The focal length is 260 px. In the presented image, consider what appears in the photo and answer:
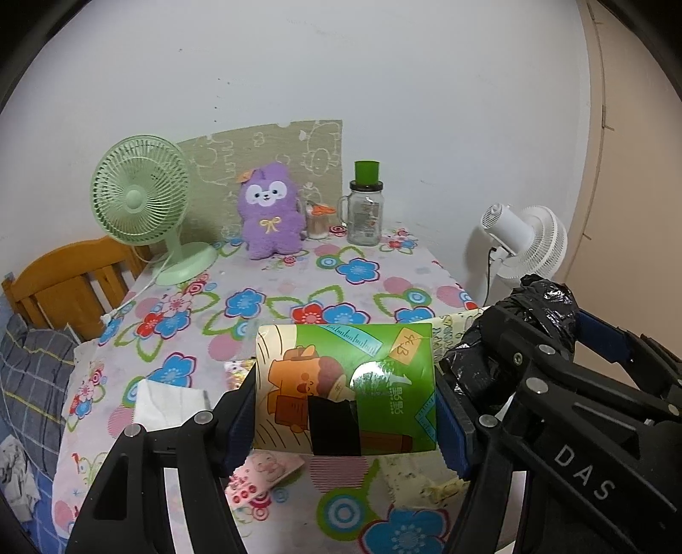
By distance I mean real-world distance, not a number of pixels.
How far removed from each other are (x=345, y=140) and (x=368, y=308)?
0.430 m

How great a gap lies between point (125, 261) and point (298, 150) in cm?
58.9

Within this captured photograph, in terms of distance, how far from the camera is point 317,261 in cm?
53.1

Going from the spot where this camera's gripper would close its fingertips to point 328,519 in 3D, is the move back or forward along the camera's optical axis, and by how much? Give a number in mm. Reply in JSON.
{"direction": "forward", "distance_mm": 47}

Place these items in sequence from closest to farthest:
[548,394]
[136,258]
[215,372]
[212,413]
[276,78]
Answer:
[548,394], [212,413], [215,372], [276,78], [136,258]

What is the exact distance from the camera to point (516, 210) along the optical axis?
0.776m

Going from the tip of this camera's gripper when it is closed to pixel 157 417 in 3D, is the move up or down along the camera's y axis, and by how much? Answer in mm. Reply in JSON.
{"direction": "down", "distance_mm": 88}

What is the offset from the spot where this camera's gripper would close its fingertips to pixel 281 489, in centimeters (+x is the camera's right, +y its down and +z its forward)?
(-6.0, 15.1, 7.0)

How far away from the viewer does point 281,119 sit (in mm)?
498

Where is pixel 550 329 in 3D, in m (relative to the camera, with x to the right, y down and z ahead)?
(0.097, 0.015, 0.095)

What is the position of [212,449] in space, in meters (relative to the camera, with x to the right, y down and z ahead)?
(-0.039, 0.045, 0.061)

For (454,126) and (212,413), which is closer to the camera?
(212,413)

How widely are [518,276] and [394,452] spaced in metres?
0.738

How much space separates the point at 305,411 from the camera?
8.8 cm

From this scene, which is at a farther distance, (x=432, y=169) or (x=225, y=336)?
(x=432, y=169)

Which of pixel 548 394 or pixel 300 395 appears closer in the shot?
pixel 548 394

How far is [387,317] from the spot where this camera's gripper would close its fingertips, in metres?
0.275

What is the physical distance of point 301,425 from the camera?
8.7 cm

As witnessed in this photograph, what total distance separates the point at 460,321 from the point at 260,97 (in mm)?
610

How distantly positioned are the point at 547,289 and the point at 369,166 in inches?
18.10

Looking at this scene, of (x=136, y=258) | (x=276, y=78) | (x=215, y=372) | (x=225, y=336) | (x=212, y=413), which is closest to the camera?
(x=212, y=413)

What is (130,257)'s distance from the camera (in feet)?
1.766

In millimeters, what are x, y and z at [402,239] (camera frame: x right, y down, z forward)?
(143, -142, 616)

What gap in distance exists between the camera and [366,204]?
52.9 centimetres

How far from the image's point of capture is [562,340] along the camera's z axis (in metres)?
0.092

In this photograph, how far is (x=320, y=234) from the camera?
615 millimetres

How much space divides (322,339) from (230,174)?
2.006 feet
